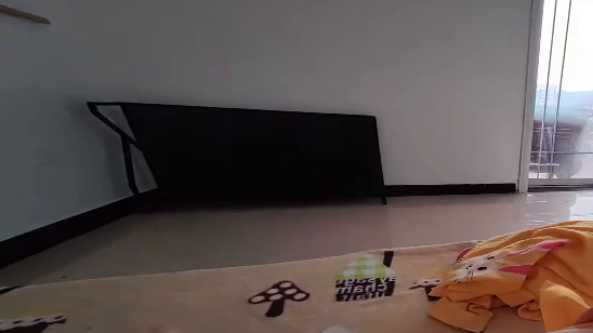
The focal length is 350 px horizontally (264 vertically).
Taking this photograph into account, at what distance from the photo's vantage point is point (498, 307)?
46.7 cm

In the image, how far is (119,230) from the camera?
94.09 inches

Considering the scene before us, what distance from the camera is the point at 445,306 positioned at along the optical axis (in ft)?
1.663

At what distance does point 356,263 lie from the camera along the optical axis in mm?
789

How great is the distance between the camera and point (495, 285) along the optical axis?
0.454 meters

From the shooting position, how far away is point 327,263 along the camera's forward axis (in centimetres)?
81.6

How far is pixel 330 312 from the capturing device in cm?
60.5

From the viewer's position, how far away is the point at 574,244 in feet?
1.390

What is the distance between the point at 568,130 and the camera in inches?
98.56
